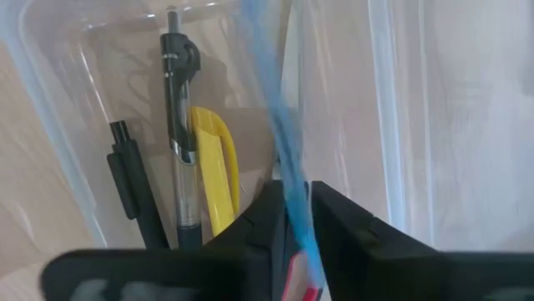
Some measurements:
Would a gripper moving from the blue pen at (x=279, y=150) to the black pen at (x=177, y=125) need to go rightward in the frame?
no

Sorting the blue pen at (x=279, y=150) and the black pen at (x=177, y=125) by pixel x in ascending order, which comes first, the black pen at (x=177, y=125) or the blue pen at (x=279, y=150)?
the black pen

